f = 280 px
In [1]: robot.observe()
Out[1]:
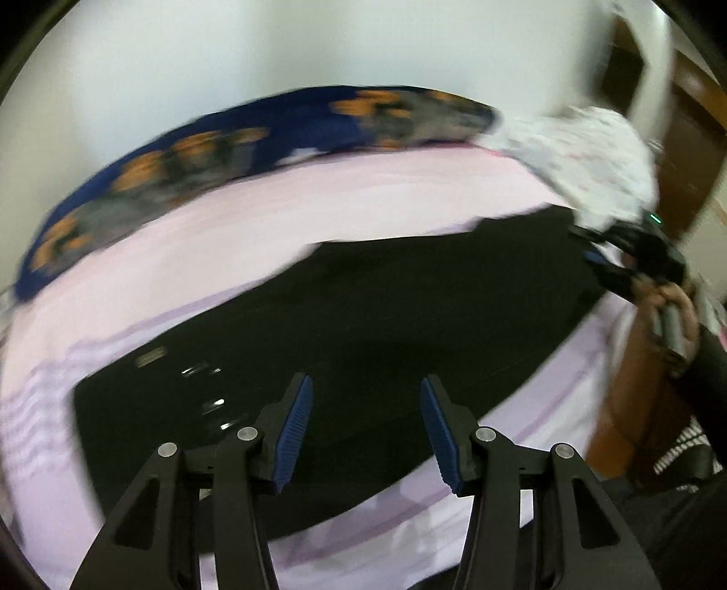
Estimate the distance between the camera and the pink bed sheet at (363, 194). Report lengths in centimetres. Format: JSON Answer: {"result_cm": 35.0}
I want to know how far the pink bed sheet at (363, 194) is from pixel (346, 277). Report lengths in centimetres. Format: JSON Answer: {"result_cm": 15.6}
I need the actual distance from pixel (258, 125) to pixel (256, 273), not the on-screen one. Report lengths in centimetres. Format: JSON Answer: {"result_cm": 25.0}
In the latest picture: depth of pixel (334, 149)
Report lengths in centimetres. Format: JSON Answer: {"result_cm": 42.4}
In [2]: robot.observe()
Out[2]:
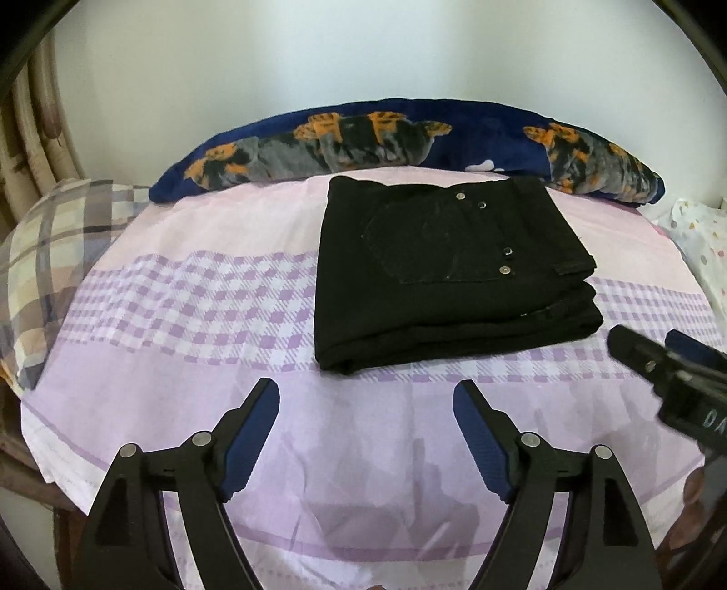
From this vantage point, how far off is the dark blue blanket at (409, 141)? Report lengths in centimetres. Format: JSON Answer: {"result_cm": 36.4}
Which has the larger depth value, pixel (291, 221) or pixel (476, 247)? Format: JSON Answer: {"result": "pixel (291, 221)"}
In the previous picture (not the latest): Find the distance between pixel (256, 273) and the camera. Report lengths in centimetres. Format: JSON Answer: {"result_cm": 25.8}
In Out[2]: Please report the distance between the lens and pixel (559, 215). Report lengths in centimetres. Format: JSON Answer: {"result_cm": 23.1}
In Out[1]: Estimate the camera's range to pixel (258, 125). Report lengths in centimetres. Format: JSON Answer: {"result_cm": 32.7}
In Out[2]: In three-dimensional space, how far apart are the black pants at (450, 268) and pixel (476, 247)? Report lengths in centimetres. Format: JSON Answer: {"result_cm": 3.9}
